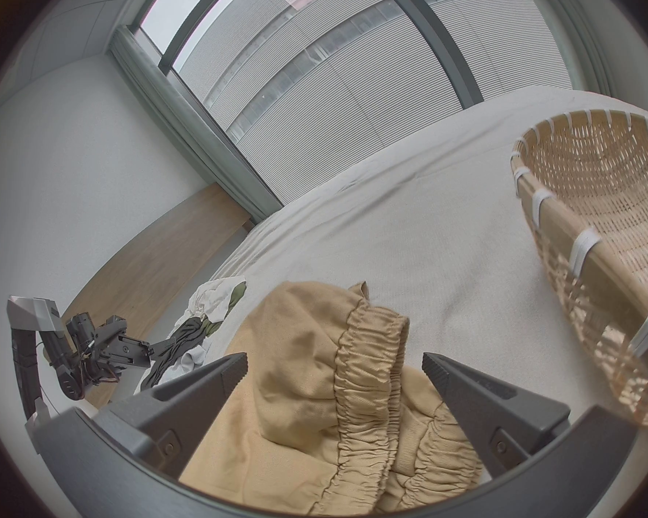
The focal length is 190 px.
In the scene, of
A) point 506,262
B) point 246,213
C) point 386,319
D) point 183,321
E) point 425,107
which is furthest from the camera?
point 246,213

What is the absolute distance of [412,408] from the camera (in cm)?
9.2

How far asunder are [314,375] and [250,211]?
1.458m

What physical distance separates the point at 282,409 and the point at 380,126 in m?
1.207

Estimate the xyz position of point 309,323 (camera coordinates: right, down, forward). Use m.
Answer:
(-0.009, 0.037, 0.105)

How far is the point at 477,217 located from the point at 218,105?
5.296 feet

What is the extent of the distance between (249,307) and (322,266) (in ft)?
0.649

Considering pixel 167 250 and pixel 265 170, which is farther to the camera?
pixel 265 170

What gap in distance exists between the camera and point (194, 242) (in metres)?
1.024

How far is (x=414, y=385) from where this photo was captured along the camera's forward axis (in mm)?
99

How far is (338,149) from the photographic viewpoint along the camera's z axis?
1051mm

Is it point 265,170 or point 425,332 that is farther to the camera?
point 265,170

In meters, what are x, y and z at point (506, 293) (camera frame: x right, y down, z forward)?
(0.132, 0.025, 0.100)

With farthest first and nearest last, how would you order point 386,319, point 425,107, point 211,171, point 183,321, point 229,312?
point 211,171 → point 425,107 → point 183,321 → point 229,312 → point 386,319

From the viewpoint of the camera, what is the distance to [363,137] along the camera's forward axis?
96.8 cm

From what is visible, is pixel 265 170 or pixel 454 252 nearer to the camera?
pixel 454 252

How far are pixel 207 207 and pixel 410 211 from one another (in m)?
1.317

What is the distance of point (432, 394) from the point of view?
0.092 m

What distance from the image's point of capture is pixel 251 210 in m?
1.360

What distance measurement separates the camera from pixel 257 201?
4.276ft

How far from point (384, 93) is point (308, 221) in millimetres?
883

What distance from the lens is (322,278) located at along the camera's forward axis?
284 mm

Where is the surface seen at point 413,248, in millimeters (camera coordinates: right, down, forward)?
(103, -12, 204)
